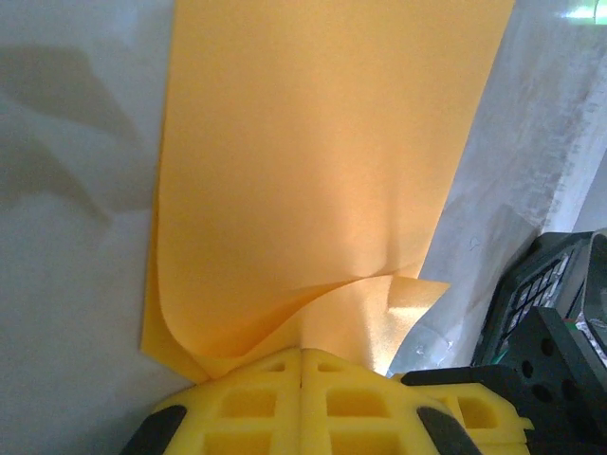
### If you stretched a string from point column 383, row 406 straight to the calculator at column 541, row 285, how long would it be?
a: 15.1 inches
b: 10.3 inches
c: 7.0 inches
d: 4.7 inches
b

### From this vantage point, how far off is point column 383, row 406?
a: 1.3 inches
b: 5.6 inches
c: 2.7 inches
c

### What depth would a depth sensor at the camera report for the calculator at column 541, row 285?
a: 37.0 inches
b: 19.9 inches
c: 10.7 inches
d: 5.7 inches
c

